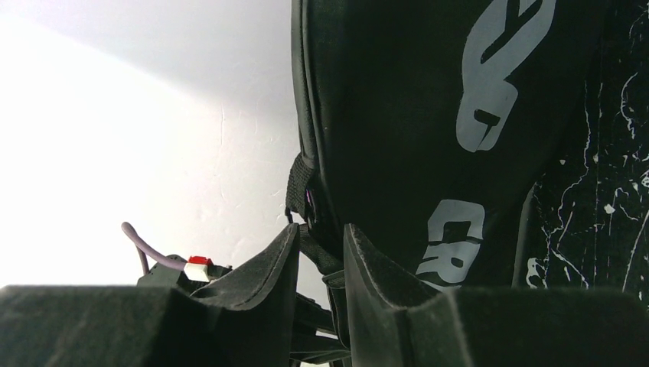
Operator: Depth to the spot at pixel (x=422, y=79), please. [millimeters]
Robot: The depth is 178 millimeters.
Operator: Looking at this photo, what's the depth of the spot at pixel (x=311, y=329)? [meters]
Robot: The camera is 0.317 meters from the spot at pixel (x=311, y=329).
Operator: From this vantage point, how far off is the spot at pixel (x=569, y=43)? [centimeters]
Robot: The spot at pixel (x=569, y=43) sits about 20.2 centimeters away.
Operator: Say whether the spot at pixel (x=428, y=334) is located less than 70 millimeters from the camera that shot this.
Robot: yes
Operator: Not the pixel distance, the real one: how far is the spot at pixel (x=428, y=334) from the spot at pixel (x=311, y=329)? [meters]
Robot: approx 0.300 meters
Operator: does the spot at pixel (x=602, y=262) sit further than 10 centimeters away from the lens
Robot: yes
